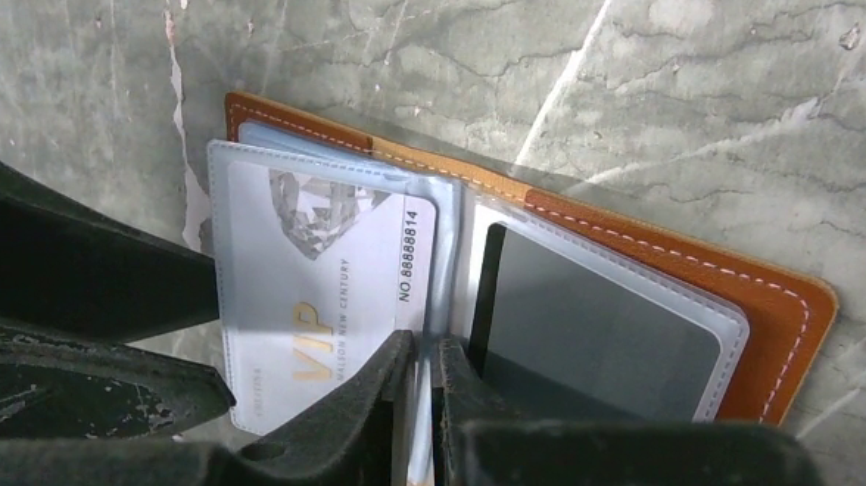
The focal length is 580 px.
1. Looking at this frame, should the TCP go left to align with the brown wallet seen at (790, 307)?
no
